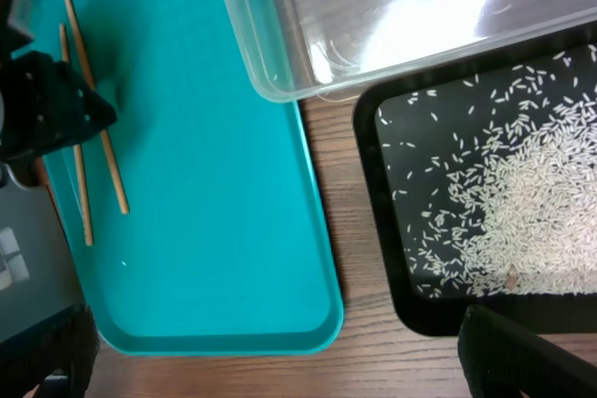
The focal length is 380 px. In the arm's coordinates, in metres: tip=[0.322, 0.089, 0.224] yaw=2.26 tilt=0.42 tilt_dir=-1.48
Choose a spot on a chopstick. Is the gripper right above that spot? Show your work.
Chopstick: at (77, 33)
Spot straight below the gripper: (375, 177)
Error right in the picture ~ -0.302 m
Error up in the picture ~ 0.129 m
Picture right, in the arm's axes = (cos(yaw), sin(yaw)) = (cos(2.26), sin(2.26)) = (-0.636, 0.772)
Picture up, in the arm's axes = (-sin(yaw), cos(yaw)) = (-0.772, -0.636)
Move = error right * picture right + error up * picture up = -0.302 * (-0.636, 0.772) + 0.129 * (-0.772, -0.636) = (0.092, -0.315) m
Target = tip + move = (0.322, 0.089) + (0.092, -0.315) = (0.414, -0.226) m
Length of the move = sqrt(0.092**2 + (-0.315)**2) = 0.328 m
Lined up (within 0.02 m)? 0.328 >= 0.02, so no
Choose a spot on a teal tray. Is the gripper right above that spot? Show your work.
Teal tray: at (205, 269)
Spot straight below the gripper: (375, 177)
Error right in the picture ~ -0.163 m
Error up in the picture ~ -0.107 m
Picture right, in the arm's axes = (cos(yaw), sin(yaw)) = (cos(2.26), sin(2.26)) = (-0.636, 0.772)
Picture up, in the arm's axes = (-sin(yaw), cos(yaw)) = (-0.772, -0.636)
Move = error right * picture right + error up * picture up = -0.163 * (-0.636, 0.772) + (-0.107) * (-0.772, -0.636) = (0.186, -0.058) m
Target = tip + move = (0.322, 0.089) + (0.186, -0.058) = (0.508, 0.031) m
Length of the move = sqrt(0.186**2 + (-0.058)**2) = 0.195 m
Lined up (within 0.02 m)? 0.195 >= 0.02, so no
